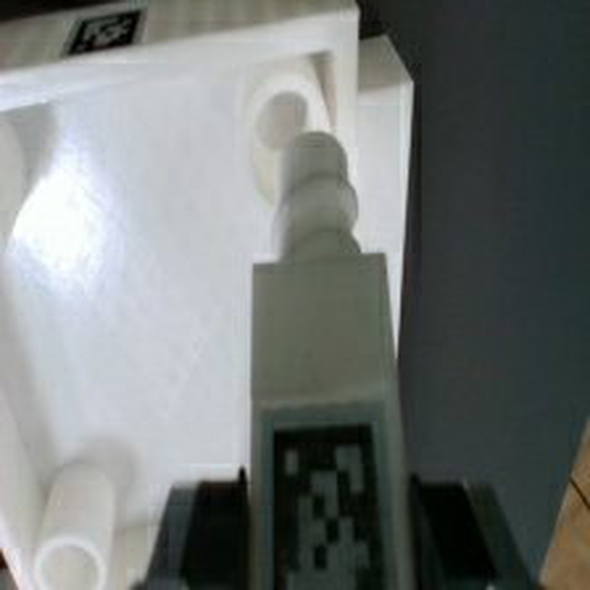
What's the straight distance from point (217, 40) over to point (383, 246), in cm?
About 7.7 centimetres

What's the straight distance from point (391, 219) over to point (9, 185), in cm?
About 14.2 centimetres

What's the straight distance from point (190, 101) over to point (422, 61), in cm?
About 9.4 centimetres

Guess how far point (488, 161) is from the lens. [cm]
About 19.2 centimetres

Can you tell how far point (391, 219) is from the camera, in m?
About 0.162 metres

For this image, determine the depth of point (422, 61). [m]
About 0.171 metres

